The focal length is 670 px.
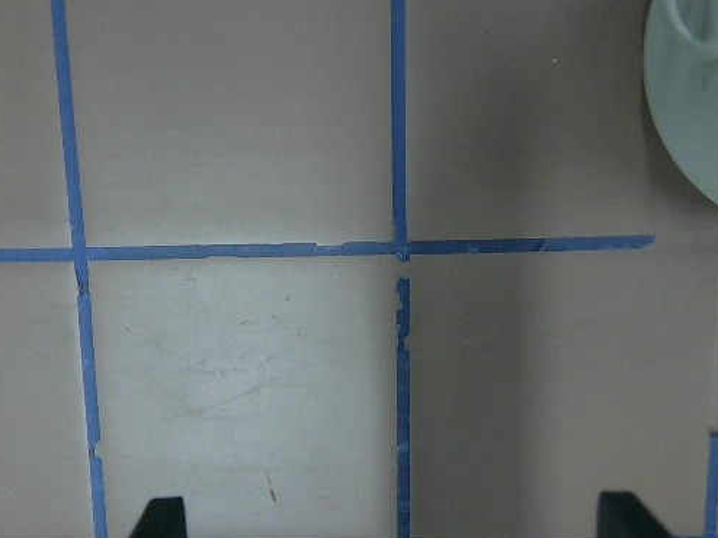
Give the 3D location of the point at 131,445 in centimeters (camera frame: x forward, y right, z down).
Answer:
(51.6, -17.6, 13.7)

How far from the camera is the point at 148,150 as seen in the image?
482 mm

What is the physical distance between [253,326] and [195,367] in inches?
2.16

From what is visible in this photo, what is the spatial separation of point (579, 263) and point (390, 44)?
0.210m

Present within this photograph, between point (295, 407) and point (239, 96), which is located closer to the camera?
point (239, 96)

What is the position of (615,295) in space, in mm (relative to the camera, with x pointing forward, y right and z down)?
(506, 189, 20)

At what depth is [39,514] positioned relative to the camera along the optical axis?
52.4 cm

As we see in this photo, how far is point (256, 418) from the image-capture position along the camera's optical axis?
0.515m

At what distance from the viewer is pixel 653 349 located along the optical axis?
0.513 metres

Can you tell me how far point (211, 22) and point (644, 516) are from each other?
1.418 ft

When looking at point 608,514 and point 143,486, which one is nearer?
point 608,514

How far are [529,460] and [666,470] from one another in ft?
0.348

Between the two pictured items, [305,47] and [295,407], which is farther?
[295,407]

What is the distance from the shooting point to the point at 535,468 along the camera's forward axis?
526 millimetres

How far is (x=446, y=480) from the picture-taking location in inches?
20.72

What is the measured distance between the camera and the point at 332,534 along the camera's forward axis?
0.531 metres

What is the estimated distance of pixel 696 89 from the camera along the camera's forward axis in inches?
15.74

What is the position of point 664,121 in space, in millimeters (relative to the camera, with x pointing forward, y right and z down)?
(444, 198, -96)

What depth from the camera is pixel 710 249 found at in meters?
0.502

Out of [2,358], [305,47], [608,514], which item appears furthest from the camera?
[2,358]

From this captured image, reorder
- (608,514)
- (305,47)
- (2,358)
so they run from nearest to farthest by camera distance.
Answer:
(608,514), (305,47), (2,358)

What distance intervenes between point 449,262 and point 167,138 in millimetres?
224

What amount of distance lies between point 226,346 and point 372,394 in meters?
0.117
